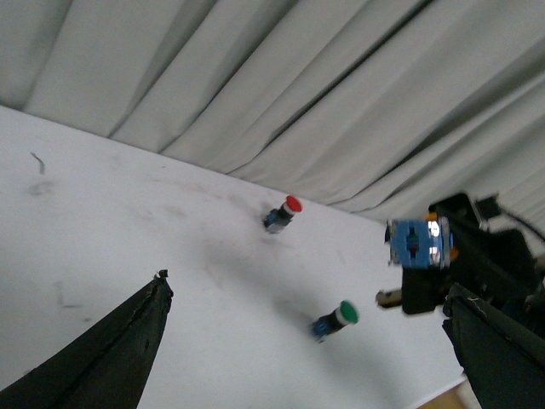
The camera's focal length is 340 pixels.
[request] Is the gap between the camera and the green-capped switch at column 337, row 319 smaller than 90 centimeters? Answer yes or no.
[reply] Yes
[request] i need the depth for the spot at column 21, row 267
Use cm.
[reply] 32.5
[request] Find out if the red-capped switch at column 283, row 212 is farther than 100 centimeters from the camera
Answer yes or no.
[reply] No
[request] Is the spot at column 457, row 13 less than 100 centimeters from the camera? Answer yes or no.
[reply] Yes
[request] Identify the one closer to the camera: the spot at column 349, row 263 or the spot at column 131, row 374.
[reply] spot at column 131, row 374
